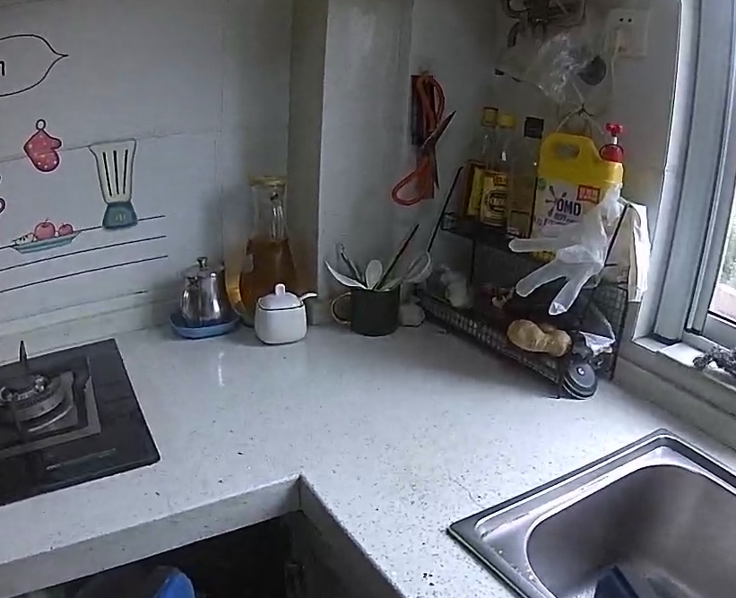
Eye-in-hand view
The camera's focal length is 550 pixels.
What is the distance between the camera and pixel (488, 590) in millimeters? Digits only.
391
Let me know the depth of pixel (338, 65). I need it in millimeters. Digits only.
852
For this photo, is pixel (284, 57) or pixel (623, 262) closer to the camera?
pixel (623, 262)
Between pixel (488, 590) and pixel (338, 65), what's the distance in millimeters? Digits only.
795
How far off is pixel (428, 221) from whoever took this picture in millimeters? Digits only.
1003
